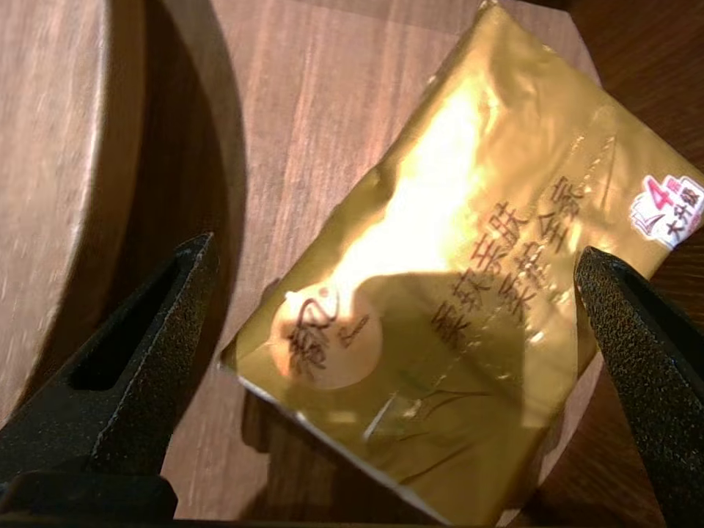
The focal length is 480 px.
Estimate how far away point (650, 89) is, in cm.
18.1
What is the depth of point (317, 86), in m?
0.200
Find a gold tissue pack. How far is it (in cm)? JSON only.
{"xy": [414, 343], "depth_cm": 13.1}
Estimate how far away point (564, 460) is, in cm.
19.9
